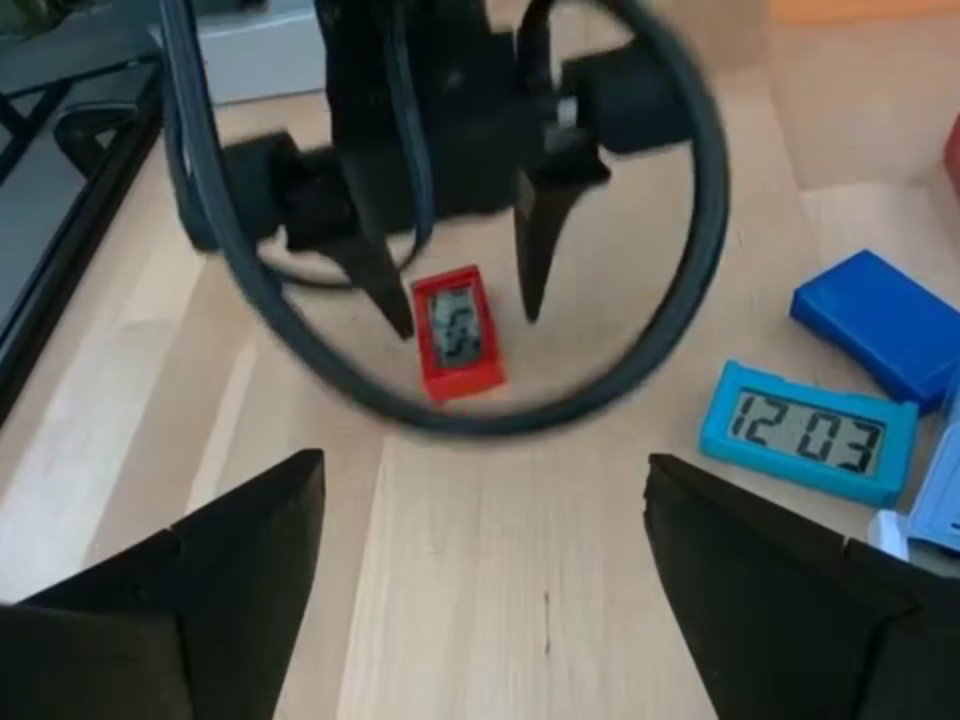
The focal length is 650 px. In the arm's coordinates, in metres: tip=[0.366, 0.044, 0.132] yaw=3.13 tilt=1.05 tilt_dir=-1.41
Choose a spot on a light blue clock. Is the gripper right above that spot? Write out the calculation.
Light blue clock: at (809, 433)
Going straight down, the gripper lands at: (573, 675)
Gap right in the image ≈ 0.093 m
Gap up in the image ≈ 0.069 m
Image right, in the arm's axes = (cos(yaw), sin(yaw)) = (cos(3.13), sin(3.13)) = (-1.000, 0.012)
Image up, in the arm's axes = (-sin(yaw), cos(yaw)) = (-0.012, -1.000)
Move = gap right * image right + gap up * image up = 0.093 * (-1.000, 0.012) + 0.069 * (-0.012, -1.000) = (-0.094, -0.068) m
Goal = tip + move = (0.366, 0.044) + (-0.094, -0.068) = (0.272, -0.024) m
Distance to move = sqrt((-0.094)^2 + (-0.068)^2) = 0.116 m
Lined up (within 0.02 m)? 0.116 >= 0.02, so no
